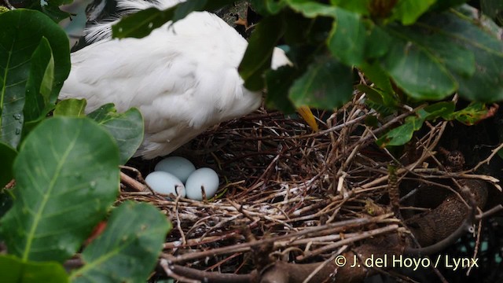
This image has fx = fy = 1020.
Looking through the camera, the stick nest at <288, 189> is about 1138 millimetres away.
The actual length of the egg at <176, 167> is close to 48 millimetres.
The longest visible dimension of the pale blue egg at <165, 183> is 47 millimetres.
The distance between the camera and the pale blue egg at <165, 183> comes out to 1178 millimetres.
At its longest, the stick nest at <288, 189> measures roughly 347 millimetres.
